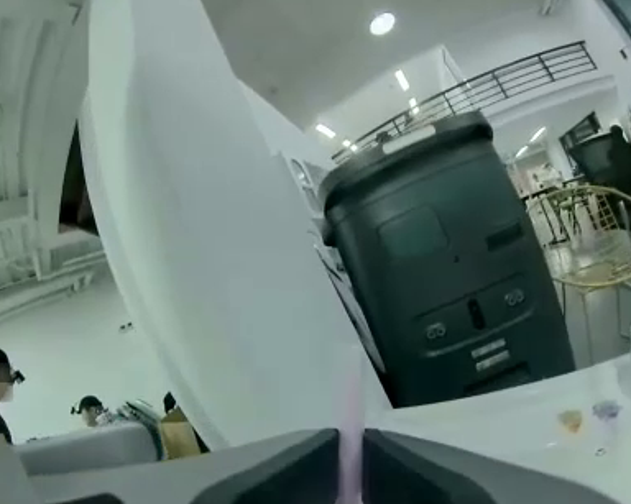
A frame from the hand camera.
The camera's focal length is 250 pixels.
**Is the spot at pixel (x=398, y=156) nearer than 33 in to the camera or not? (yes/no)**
Yes.

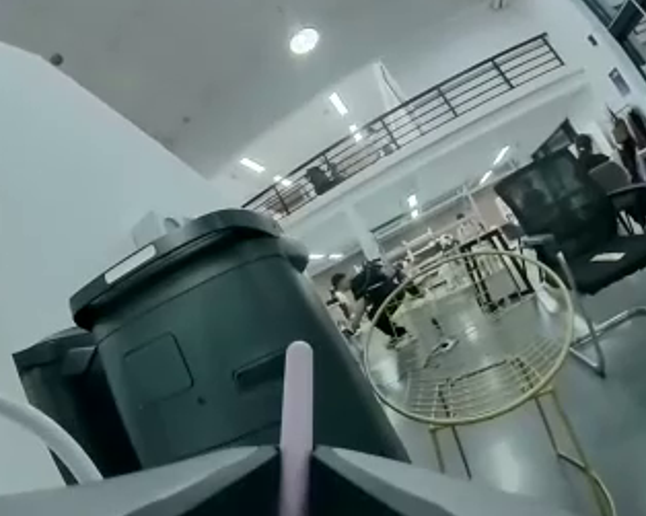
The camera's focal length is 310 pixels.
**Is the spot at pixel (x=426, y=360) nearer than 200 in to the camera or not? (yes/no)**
Yes.

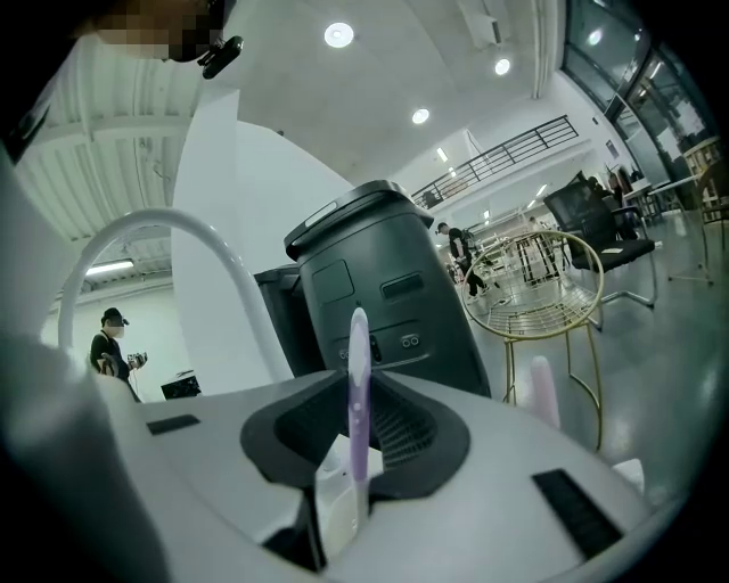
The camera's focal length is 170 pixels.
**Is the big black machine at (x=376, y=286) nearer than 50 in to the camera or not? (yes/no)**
Yes.

